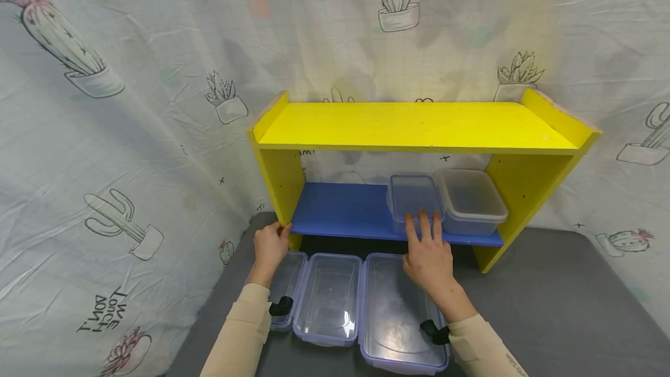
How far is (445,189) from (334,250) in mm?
522

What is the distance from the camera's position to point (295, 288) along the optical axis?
0.548m

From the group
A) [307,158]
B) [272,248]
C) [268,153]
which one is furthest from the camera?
[307,158]

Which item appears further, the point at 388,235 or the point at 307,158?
the point at 307,158

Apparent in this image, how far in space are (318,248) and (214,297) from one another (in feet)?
1.332

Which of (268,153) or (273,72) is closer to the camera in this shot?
(268,153)

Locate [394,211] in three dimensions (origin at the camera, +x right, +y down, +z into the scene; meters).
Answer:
(0.123, 0.057, 0.533)

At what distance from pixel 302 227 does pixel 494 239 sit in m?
0.433

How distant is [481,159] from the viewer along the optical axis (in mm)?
613

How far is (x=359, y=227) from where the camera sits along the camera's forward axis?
593mm

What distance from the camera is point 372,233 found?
1.892 ft

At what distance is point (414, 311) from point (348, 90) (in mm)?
520

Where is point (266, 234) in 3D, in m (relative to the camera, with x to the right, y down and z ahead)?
(-0.154, 0.111, 0.525)

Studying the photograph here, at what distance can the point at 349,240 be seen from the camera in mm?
945

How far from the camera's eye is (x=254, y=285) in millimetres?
458

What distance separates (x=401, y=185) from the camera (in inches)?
23.34

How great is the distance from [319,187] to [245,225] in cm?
28.1

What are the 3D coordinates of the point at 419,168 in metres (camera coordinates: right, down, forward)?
(0.214, -0.058, 0.646)

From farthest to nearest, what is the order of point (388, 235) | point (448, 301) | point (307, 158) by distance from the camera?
point (307, 158)
point (388, 235)
point (448, 301)

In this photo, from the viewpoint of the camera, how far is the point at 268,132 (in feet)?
1.429

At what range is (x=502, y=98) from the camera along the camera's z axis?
20.04 inches

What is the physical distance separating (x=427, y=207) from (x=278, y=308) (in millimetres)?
378
